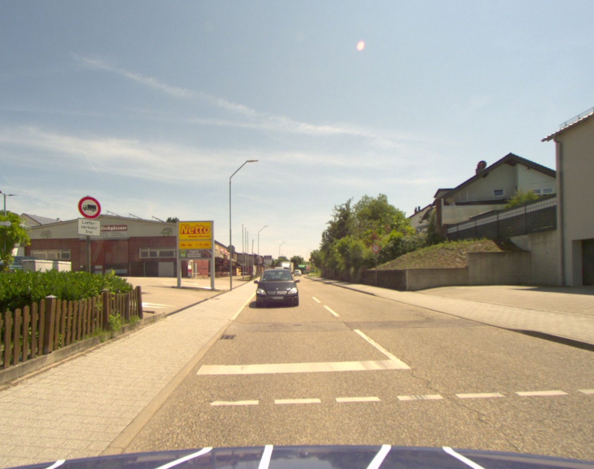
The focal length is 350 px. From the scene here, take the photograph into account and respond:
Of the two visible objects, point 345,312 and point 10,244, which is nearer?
point 345,312

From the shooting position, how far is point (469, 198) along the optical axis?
4044 centimetres

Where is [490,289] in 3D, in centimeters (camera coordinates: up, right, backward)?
(-280, 936, -1765)

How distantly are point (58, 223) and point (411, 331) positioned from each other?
155 ft

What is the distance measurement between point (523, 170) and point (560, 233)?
23649mm

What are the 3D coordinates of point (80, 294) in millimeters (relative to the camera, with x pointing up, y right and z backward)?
(-1102, -4011, -6010)

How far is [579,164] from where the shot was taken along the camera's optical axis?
1722cm

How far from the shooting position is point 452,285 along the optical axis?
64.4ft

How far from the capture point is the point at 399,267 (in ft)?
79.4

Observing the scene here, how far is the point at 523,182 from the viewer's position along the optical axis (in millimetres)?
38229

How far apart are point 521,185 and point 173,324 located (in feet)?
130

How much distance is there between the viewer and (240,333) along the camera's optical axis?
8788 mm

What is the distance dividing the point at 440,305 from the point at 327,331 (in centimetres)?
633

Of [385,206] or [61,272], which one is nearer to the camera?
[61,272]

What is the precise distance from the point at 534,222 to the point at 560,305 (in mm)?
10844

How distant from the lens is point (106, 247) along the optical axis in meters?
41.8

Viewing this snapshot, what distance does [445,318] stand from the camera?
1084 cm

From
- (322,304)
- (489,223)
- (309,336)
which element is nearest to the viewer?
(309,336)

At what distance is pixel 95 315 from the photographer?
19.7 feet

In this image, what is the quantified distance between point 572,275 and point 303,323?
46.4 ft

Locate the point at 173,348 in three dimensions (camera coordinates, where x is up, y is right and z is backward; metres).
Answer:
(-2.36, -2.60, -6.81)

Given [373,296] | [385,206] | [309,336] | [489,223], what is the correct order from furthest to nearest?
[385,206]
[489,223]
[373,296]
[309,336]
